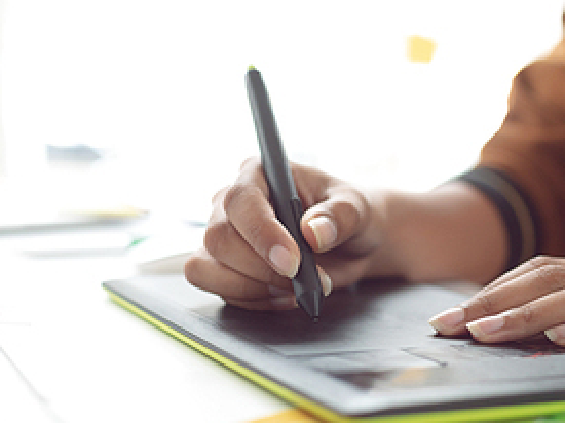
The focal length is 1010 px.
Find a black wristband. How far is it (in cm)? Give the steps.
Location: (508, 212)
Edges: (483, 167), (533, 255)
Apparent size = sqrt((533 - 483)^2 + (255 - 167)^2) = 101 px
Physical size ≈ 6.7 cm
Distance = focal length * physical size / apparent size = 1010 * 6.7 / 101 = 67.0 cm
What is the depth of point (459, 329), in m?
0.413
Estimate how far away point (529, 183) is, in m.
0.693
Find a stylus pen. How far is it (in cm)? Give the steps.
Location: (284, 191)
Edges: (251, 66), (315, 319)
Apparent size = sqrt((315 - 251)^2 + (319 - 66)^2) = 261 px
Physical size ≈ 12.2 cm
Distance = focal length * physical size / apparent size = 1010 * 12.2 / 261 = 47.2 cm
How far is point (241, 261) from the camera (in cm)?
45.7
